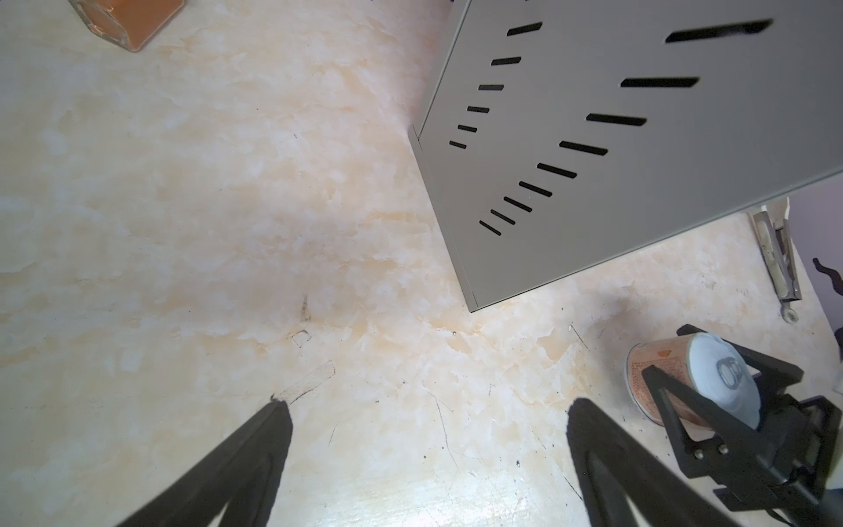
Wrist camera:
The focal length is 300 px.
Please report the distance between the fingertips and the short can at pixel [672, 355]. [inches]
roughly 11.0 inches
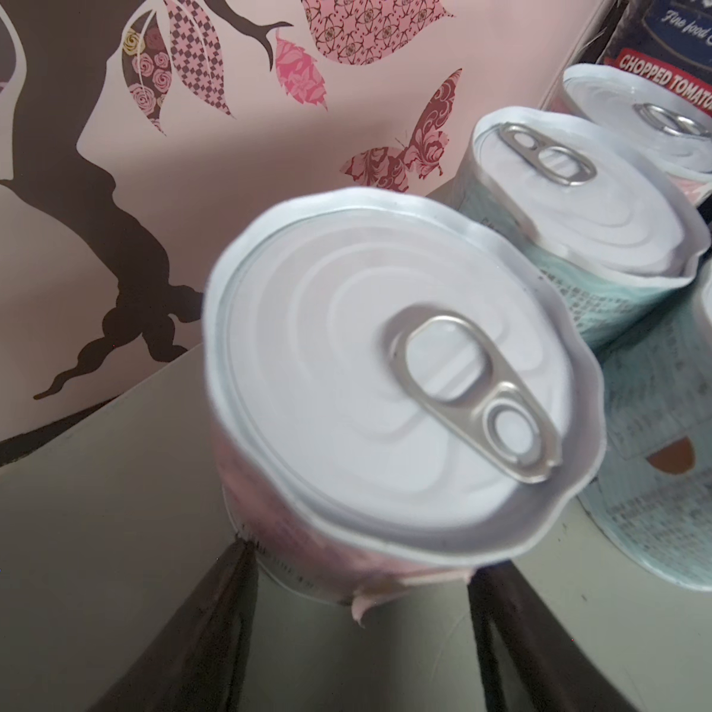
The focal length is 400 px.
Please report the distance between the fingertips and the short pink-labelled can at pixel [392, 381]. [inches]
roughly 1.9 inches
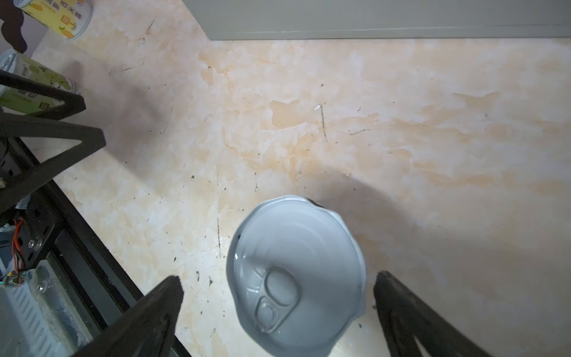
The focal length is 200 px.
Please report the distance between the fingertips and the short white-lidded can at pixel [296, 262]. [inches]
roughly 0.7 inches
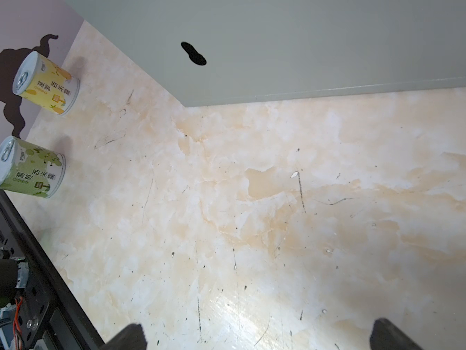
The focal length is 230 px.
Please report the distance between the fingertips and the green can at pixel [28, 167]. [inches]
roughly 16.7 inches
